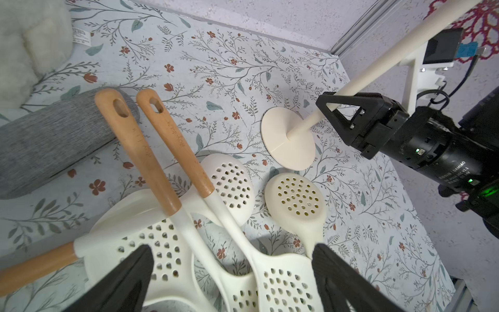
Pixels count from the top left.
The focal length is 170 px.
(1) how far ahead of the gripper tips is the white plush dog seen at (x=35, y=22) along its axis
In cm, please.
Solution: approx. 16.9 cm
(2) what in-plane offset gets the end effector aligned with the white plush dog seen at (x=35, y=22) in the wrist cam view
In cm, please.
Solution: 22.1 cm to the left; 12.4 cm up
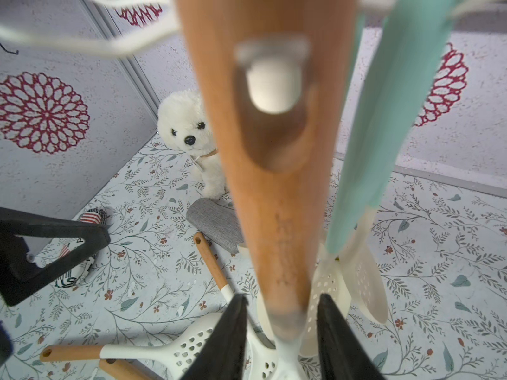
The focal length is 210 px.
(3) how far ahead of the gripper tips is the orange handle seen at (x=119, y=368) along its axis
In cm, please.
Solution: approx. 11.5 cm
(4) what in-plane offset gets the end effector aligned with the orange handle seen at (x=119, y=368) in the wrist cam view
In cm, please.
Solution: 25.6 cm to the left; 30.2 cm down
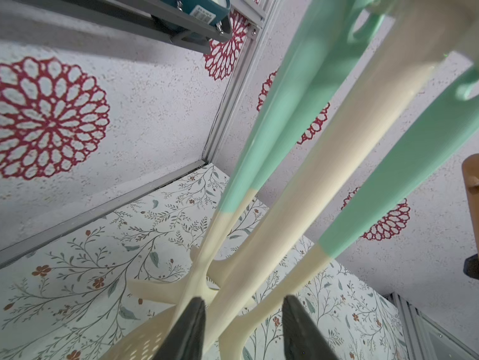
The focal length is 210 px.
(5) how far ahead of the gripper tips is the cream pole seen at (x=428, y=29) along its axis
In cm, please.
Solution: approx. 0.7 cm
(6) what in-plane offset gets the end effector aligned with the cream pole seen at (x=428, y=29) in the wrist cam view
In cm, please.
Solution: 4.9 cm to the right; 9.8 cm up
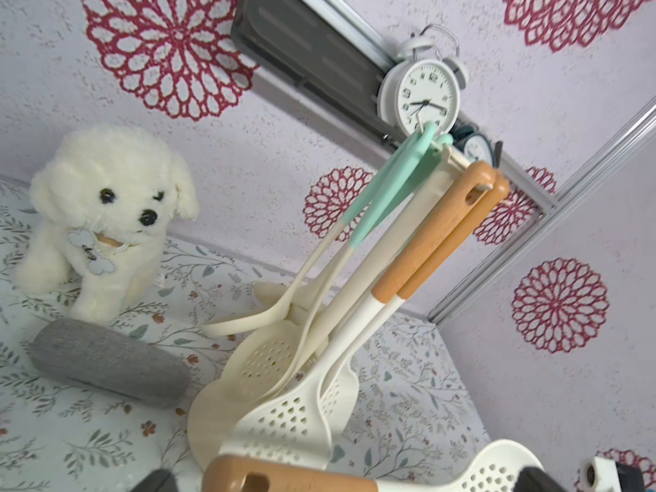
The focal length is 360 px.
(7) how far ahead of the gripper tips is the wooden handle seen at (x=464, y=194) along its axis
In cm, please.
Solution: approx. 19.5 cm
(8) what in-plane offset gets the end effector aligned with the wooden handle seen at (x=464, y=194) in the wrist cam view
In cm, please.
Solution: 7.8 cm to the right; 2.5 cm up
